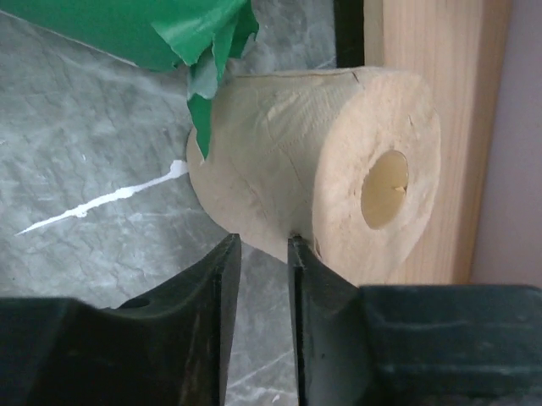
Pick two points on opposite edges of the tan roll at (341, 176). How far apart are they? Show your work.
Actual span ≈ 14.8 cm
Opposite edges: (190, 176), (438, 176)
Apparent span = 438 - 190 = 248 px
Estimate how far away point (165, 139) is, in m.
0.196
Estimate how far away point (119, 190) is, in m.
0.186
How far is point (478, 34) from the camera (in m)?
0.273
